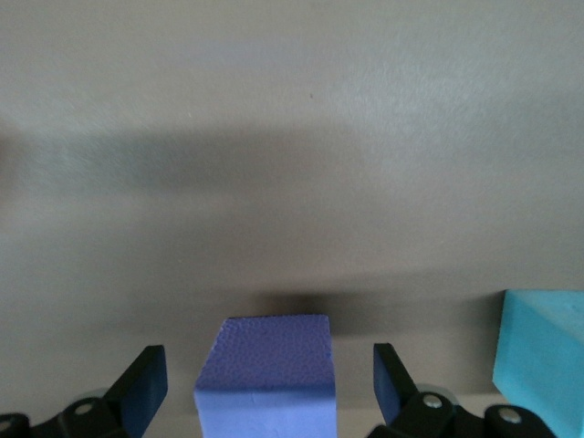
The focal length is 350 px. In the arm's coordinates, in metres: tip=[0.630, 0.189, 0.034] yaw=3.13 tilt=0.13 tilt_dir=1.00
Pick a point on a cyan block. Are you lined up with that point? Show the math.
Cyan block: at (539, 356)
Spot straight below the gripper: (270, 348)
Error right in the picture ~ 0.124 m
Error up in the picture ~ -0.005 m
Picture right, in the arm's axes = (cos(yaw), sin(yaw)) = (cos(3.13), sin(3.13)) = (-1.000, 0.012)
Picture up, in the arm's axes = (-sin(yaw), cos(yaw)) = (-0.012, -1.000)
Move = error right * picture right + error up * picture up = 0.124 * (-1.000, 0.012) + (-0.005) * (-0.012, -1.000) = (-0.124, 0.006) m
New position = tip + move = (0.630, 0.189) + (-0.124, 0.006) = (0.506, 0.195) m
Distance to move = sqrt((-0.124)**2 + 0.006**2) = 0.124 m
Lined up (within 0.02 m)? 0.124 >= 0.02, so no
